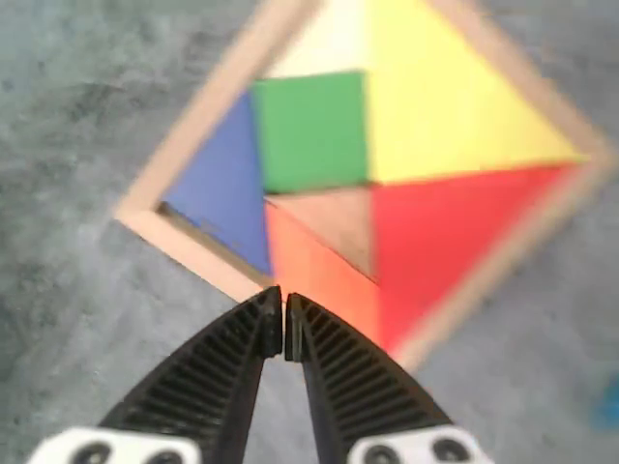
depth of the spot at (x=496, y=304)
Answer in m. The spot at (x=496, y=304) sits about 0.169 metres away.
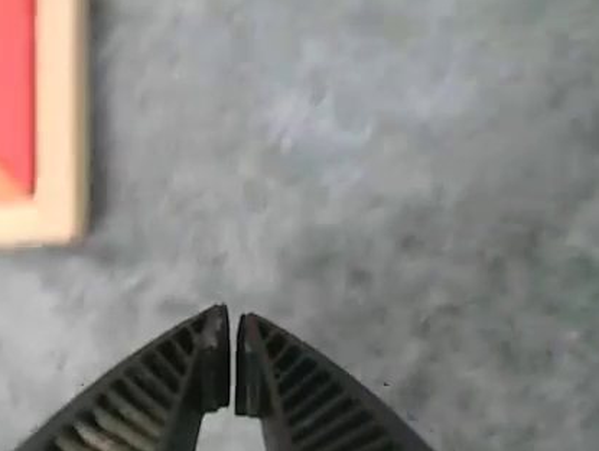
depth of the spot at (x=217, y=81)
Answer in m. The spot at (x=217, y=81) sits about 0.152 metres away.
